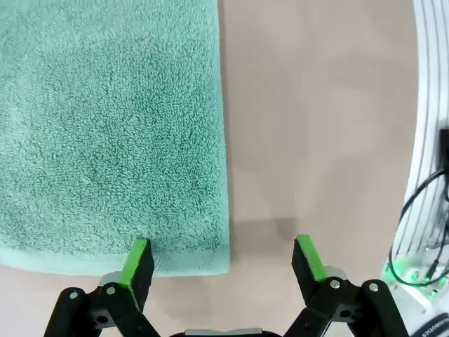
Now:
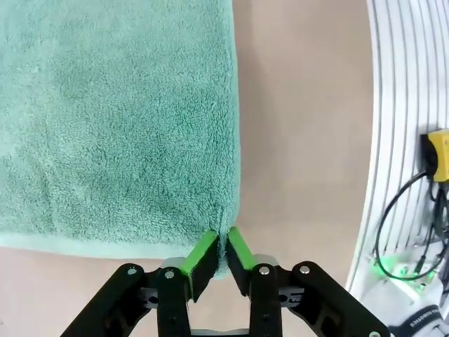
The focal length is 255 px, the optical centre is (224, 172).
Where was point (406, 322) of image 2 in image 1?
[418, 333]
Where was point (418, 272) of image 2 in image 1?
[430, 278]
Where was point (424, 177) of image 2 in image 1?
[442, 176]
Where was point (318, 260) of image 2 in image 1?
hidden
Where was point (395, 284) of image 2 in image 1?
[406, 290]
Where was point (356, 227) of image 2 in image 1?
[388, 241]
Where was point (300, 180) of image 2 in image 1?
[331, 186]
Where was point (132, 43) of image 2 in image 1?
out of view
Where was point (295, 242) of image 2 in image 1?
hidden
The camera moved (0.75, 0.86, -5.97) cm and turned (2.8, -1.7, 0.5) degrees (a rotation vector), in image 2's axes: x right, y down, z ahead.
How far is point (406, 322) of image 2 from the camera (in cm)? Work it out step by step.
Same point in image 1: (418, 333)
Lens distortion: too large to triangulate
Estimated depth ≈ 29.4 cm
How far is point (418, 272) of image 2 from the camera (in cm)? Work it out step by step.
Same point in image 1: (430, 278)
Lens distortion: too large to triangulate
Estimated depth ≈ 35.7 cm
